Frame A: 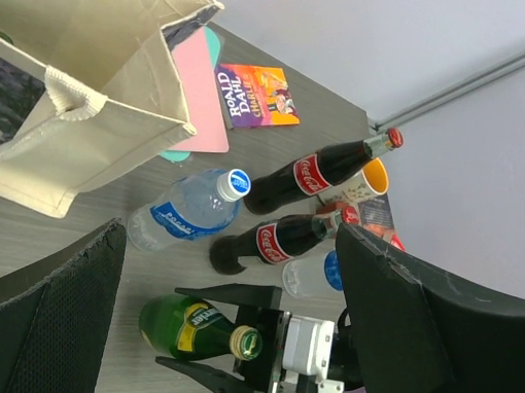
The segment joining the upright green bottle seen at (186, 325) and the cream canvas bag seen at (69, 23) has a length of 12.6 in.
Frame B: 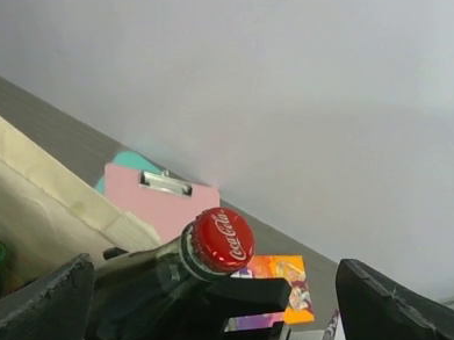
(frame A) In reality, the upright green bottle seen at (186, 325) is 2.3 in wide.
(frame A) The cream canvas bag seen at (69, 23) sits 15.3 in from the camera.
